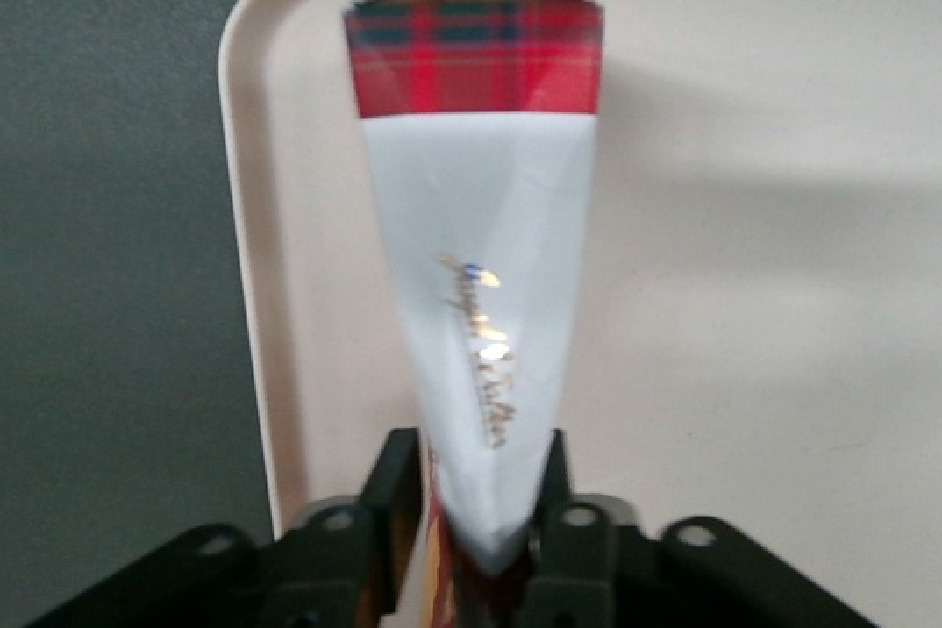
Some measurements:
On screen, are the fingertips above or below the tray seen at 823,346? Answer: below
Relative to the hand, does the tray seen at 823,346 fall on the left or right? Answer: right
